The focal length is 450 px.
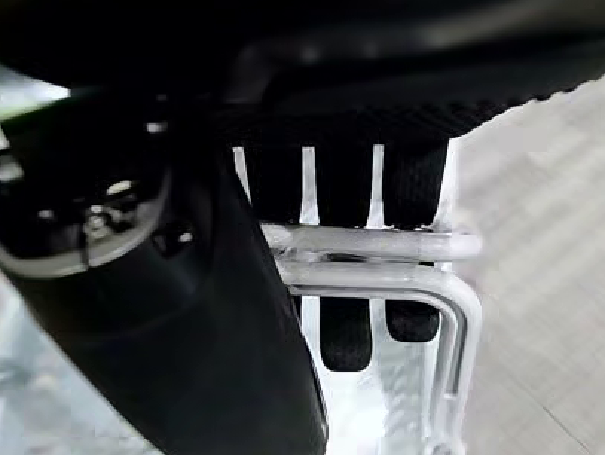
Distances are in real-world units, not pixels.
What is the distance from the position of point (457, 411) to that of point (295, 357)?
0.085m

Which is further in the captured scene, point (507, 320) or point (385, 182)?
point (507, 320)

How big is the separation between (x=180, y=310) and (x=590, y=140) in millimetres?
1102

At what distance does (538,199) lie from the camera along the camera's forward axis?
85.6 cm

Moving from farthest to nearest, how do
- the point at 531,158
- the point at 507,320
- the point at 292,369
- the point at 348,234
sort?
the point at 531,158
the point at 507,320
the point at 348,234
the point at 292,369

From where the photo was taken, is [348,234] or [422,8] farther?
[348,234]

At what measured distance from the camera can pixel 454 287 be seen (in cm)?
10.3

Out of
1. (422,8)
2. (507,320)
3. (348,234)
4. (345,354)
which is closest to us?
(422,8)

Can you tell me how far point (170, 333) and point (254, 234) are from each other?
2.0 centimetres

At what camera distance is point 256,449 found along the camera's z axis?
0.079 meters

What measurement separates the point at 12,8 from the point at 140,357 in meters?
0.043

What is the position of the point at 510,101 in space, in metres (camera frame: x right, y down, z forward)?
(0.029, -0.017, 0.066)

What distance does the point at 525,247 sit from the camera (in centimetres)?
78.9

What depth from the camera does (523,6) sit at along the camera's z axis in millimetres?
52

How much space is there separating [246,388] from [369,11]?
2.24 inches

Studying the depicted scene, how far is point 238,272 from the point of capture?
67 millimetres

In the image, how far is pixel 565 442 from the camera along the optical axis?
596mm

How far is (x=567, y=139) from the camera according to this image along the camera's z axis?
3.135ft

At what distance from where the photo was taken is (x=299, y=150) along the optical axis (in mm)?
105

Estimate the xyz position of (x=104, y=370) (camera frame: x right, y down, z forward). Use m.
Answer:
(-0.029, 0.021, 0.063)

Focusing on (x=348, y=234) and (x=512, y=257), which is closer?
(x=348, y=234)

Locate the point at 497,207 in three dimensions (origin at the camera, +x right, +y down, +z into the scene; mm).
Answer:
(364, -36, 842)

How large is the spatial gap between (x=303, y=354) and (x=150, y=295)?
0.034 meters
